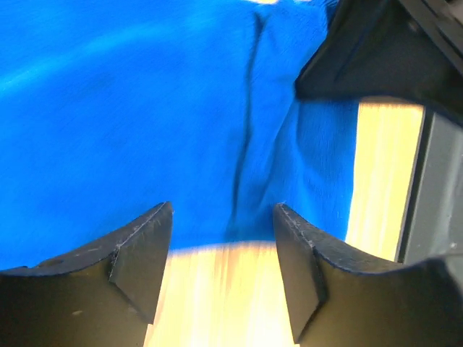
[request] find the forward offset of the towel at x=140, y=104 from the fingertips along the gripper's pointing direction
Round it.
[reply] about 2 in
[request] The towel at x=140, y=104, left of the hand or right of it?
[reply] left
